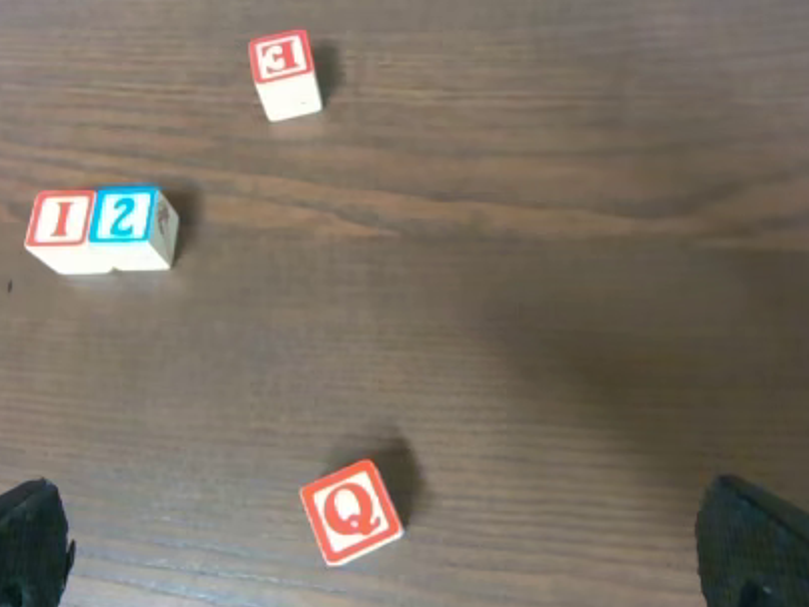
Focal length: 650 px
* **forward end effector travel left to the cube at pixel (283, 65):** 27.0 cm
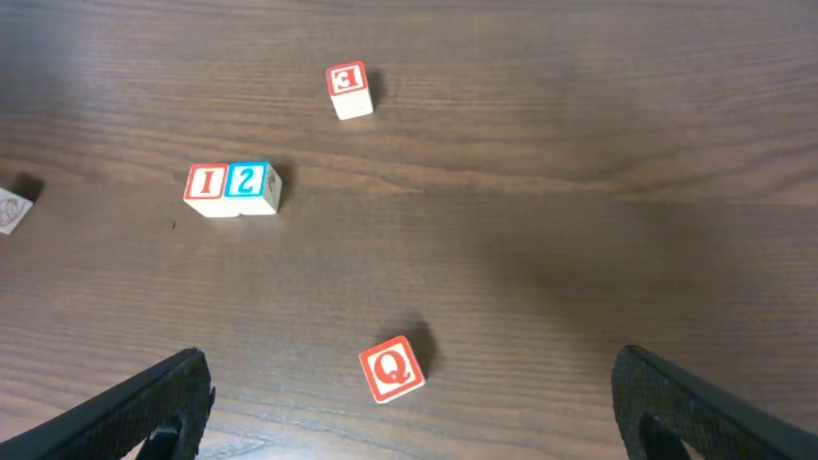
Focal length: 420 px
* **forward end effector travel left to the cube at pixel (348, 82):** 27.1 cm
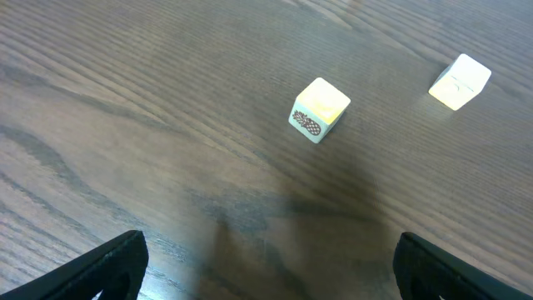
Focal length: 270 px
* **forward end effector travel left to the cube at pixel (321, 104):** 10.8 cm
